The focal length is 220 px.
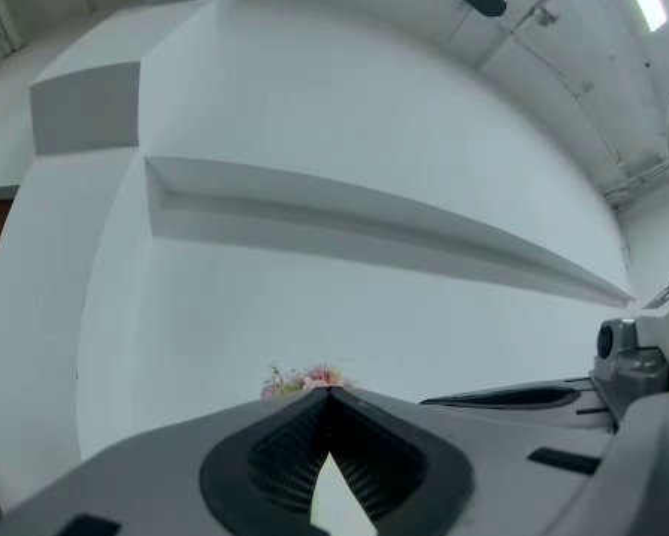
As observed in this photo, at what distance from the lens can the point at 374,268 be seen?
690 mm

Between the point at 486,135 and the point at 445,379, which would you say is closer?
the point at 445,379

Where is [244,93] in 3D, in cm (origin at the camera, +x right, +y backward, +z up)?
(-26.1, -55.4, 52.8)

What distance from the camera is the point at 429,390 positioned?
625 millimetres

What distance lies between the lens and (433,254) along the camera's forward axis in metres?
0.780

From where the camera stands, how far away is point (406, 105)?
750 mm

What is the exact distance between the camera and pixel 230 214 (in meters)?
0.606

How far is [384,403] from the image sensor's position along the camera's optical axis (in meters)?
0.087

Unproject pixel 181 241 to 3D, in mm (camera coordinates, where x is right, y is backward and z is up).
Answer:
(-418, -543, 79)

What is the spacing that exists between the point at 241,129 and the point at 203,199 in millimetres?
229

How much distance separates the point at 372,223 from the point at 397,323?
0.331 meters

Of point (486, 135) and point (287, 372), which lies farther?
point (486, 135)

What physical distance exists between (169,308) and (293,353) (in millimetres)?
342

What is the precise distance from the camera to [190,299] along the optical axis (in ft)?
1.668

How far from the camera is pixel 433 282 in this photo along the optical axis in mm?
744

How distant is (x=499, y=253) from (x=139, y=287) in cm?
133.2

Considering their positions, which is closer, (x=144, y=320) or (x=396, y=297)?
(x=144, y=320)

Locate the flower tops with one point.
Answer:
[302, 381]
